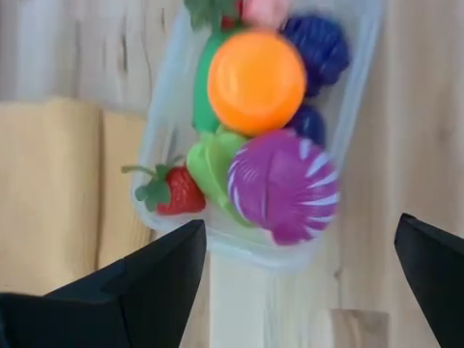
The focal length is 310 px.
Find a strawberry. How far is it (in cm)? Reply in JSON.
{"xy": [171, 194], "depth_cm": 18.6}
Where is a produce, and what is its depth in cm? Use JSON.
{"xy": [282, 175], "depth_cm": 13.9}
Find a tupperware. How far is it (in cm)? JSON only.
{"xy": [244, 243], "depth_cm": 23.6}
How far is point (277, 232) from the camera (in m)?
0.14
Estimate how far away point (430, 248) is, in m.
0.09
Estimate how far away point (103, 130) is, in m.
0.25
